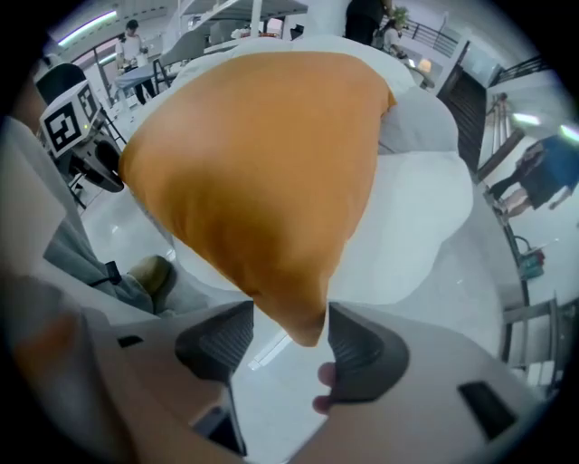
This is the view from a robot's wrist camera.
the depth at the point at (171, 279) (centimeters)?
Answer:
Its depth is about 30.2 cm.
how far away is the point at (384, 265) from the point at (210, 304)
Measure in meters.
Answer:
Approximately 0.372 m.
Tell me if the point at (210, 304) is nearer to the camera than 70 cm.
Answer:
yes
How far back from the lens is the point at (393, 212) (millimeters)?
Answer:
It's about 157 mm away.
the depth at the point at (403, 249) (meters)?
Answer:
Somewhere near 0.137 m.
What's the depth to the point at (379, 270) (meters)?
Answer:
That's 0.140 m.
